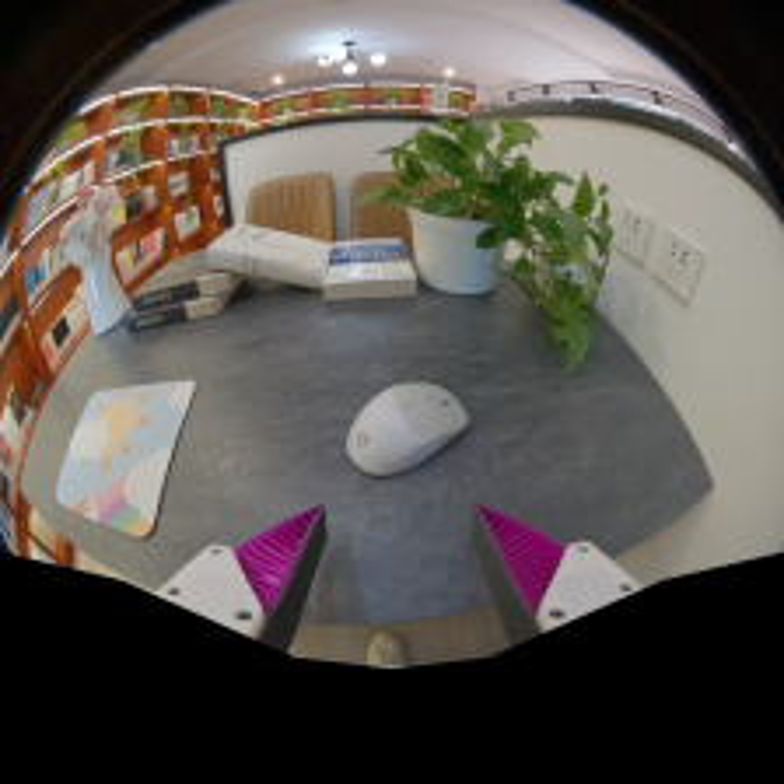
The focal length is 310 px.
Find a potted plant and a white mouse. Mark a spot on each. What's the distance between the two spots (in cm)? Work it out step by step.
Potted plant: at (470, 190), depth ≈ 30.5 cm
White mouse: at (404, 425), depth ≈ 23.4 cm
Gap across the image ≈ 28.3 cm
Depth gap = 30.5 - 23.4 = 7.1 cm
Total distance = √(gap across the image² + depth gap²) = √(28.3² + 7.1²) = 29.2 cm
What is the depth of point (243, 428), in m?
0.274
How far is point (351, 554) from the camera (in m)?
0.195
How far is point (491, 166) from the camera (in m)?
0.278
